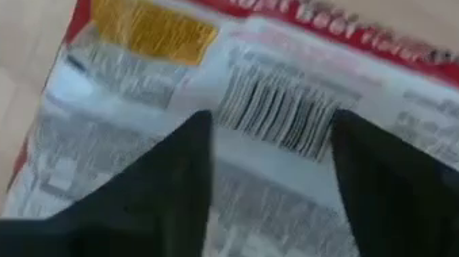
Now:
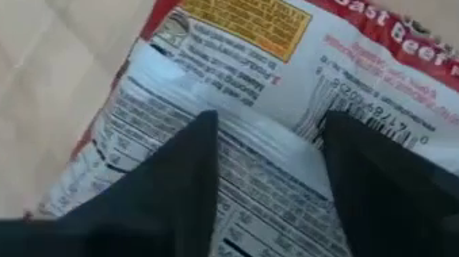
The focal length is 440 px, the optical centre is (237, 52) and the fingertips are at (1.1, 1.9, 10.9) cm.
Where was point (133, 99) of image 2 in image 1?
[55, 118]
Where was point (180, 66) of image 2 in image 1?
[97, 82]
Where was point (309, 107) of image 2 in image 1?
[225, 98]
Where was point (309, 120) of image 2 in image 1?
[226, 109]
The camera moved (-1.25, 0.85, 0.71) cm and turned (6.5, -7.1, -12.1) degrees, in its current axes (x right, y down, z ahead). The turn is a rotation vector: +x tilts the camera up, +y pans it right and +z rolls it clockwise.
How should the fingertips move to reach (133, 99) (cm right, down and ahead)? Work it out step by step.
In image 1: (55, 118)
Lens distortion: small
Without the rotation = (55, 118) rotated by (-6.5, 7.1, 12.1) degrees = (99, 132)
Disparity in x = 99 − 133 = -34 px
Pixels from centre = 99 − 237 = -138 px
Depth = (focal length × move right − pixels from centre × move ahead) / disparity = (440 × (-1.25) − (-138) × 0.71) / (-34) = (-550 − (-97.98)) / (-34) = -452.02 / (-34) = 13.3 cm
Right of the camera = (x − centre x) × depth / focal length = (133 − 237) × 13.3 / 440 = -3.1 cm
Down from the camera = (y − centre y) × depth / focal length = (99 − 52) × 13.3 / 440 = 1.4 cm
Offset = (right, down, depth) − fingertips = (-3.1, 1.4, 13.3) − (1.1, 1.9, 10.9) = (-4.2, -0.5, 2.4) cm
Between the fingers? no
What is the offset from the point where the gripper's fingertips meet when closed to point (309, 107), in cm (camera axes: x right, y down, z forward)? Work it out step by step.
In image 1: (225, 98)
Lens distortion: small
Without the rotation = (225, 98) rotated by (-6.5, 7.1, 12.1) degrees = (265, 151)
Disparity in x = 265 − 309 = -44 px
Pixels from centre = 265 − 237 = 28 px
Depth = (focal length × move right − pixels from centre × move ahead) / disparity = (440 × (-1.25) − 28 × 0.71) / (-44) = (-550 − 19.88) / (-44) = -569.88 / (-44) = 13.0 cm
Right of the camera = (x − centre x) × depth / focal length = (309 − 237) × 13.0 / 440 = 2.1 cm
Down from the camera = (y − centre y) × depth / focal length = (107 − 52) × 13.0 / 440 = 1.6 cm
Offset = (right, down, depth) − fingertips = (2.1, 1.6, 13.0) − (1.1, 1.9, 10.9) = (1.0, -0.3, 2.1) cm
Between the fingers? no
